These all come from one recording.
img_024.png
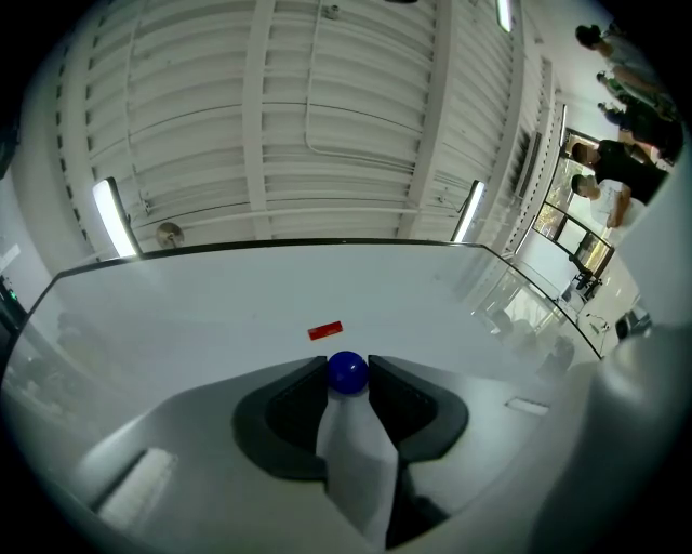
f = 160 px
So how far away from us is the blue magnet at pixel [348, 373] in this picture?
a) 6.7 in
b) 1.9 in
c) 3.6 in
c)

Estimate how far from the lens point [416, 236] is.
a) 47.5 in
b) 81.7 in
b)

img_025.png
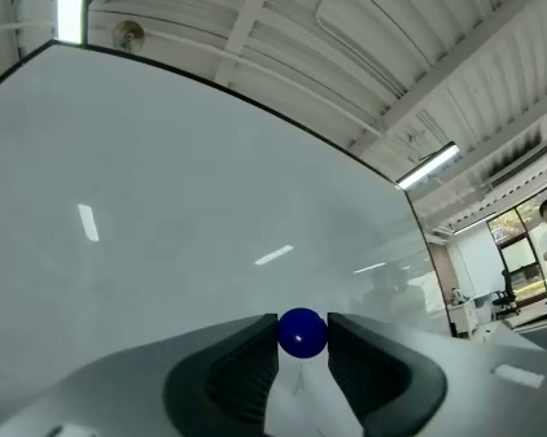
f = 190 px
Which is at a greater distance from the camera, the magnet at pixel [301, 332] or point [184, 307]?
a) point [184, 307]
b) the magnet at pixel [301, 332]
a)

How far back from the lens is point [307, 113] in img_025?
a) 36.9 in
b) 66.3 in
b)

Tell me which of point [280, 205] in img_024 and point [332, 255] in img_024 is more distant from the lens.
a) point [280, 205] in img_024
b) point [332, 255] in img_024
a)

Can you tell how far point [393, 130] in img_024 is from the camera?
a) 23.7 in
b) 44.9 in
b)

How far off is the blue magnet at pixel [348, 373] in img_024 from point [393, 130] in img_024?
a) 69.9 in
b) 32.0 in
a)

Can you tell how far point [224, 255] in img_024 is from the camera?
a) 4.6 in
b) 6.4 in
b)

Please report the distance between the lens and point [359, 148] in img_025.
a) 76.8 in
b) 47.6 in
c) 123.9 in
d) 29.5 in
a)

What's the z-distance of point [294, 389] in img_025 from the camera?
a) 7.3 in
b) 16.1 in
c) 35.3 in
a)

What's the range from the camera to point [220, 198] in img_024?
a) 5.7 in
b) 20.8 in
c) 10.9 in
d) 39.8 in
d)

